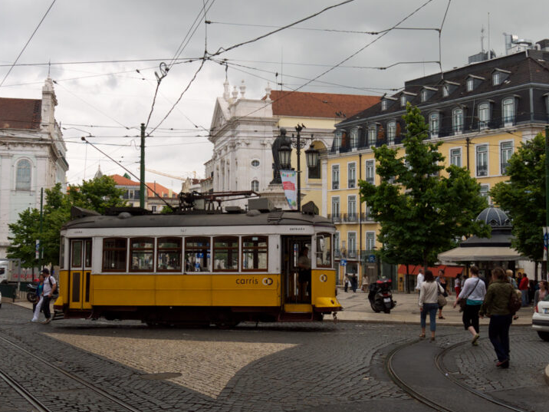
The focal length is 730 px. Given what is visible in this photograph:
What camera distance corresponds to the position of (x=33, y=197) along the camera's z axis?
75.4 m

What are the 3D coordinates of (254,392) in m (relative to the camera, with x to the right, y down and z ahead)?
(-0.26, 2.49, 9.77)

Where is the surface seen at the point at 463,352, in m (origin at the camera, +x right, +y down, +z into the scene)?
(3.76, 2.91, 14.59)

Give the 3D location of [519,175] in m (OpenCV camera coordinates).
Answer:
(9.83, -1.24, 29.32)

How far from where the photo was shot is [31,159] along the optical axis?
75.5 meters

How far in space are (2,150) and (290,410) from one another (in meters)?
72.2

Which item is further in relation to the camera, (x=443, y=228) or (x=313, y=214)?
(x=443, y=228)

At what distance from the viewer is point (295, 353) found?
1413cm

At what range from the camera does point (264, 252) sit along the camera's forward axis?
19297 mm

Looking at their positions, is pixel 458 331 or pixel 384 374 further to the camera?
pixel 458 331

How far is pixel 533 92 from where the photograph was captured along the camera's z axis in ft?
164

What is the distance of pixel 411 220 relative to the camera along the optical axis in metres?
29.5

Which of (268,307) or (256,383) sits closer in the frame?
(256,383)

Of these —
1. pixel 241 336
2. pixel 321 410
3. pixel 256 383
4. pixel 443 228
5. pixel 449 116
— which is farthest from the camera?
pixel 449 116

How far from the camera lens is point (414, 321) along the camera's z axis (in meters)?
22.9

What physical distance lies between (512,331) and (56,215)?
116 feet

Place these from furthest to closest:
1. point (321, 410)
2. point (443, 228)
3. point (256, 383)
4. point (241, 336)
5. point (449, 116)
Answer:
point (449, 116), point (443, 228), point (241, 336), point (256, 383), point (321, 410)

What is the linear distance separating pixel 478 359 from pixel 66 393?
7.48 metres

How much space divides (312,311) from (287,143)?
9768 millimetres

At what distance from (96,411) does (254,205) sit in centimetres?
1190

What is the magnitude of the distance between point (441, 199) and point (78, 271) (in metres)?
15.0

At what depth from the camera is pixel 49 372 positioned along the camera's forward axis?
39.0 feet

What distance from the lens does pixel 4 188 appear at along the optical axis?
74.4m
